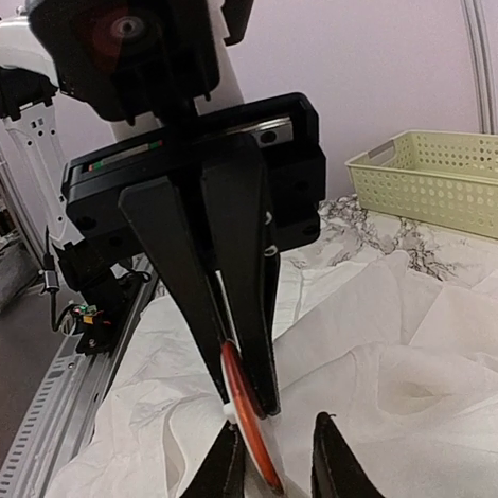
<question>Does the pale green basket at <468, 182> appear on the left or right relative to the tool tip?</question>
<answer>I'm going with right.</answer>
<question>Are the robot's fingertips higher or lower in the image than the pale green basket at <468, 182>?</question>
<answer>The robot's fingertips are lower in the image.</answer>
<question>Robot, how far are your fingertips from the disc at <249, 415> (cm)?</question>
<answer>1.8 cm in a straight line.</answer>
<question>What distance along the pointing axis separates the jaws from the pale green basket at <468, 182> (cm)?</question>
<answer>The pale green basket at <468, 182> is 33.3 cm ahead.</answer>
